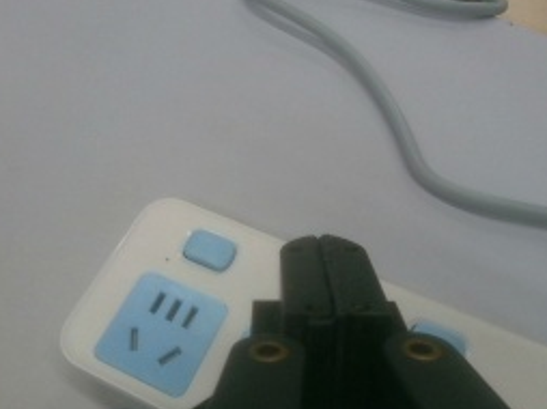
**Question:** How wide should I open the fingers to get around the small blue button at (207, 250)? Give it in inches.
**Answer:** 0.5 inches

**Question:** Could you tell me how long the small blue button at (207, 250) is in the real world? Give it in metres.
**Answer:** 0.018 metres

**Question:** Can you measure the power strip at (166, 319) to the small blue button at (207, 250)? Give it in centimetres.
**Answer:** 2.8 centimetres

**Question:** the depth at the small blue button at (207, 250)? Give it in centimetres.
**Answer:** 16.8 centimetres

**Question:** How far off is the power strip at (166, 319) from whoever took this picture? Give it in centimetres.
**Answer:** 15.7 centimetres

